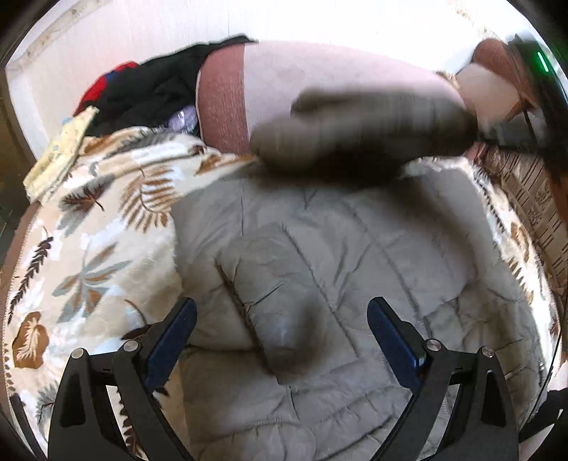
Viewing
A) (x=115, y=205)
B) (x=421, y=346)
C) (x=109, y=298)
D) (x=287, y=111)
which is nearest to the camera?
(x=421, y=346)

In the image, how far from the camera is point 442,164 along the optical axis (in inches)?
17.31

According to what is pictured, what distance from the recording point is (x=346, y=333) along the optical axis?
16.2 cm

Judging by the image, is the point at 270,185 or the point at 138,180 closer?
the point at 270,185

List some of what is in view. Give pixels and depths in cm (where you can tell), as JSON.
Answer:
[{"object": "plush leaf-print blanket", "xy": [89, 248]}, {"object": "jacket", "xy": [355, 255], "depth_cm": 19.6}]

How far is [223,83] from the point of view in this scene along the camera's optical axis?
0.329 metres

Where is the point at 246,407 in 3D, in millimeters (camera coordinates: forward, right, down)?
(138, -30, 139)

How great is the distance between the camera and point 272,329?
0.142 metres

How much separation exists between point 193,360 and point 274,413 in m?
0.083

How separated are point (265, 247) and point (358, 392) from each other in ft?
0.508

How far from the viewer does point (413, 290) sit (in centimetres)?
18.0

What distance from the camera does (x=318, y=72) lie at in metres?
0.329

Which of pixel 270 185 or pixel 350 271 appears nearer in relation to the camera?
pixel 350 271

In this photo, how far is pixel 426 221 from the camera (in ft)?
0.718

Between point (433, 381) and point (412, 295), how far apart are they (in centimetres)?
15.4

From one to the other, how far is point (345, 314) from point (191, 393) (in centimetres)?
15.0

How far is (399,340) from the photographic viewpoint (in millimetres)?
72

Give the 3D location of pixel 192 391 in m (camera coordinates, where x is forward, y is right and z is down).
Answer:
(0.143, -0.077, 0.133)
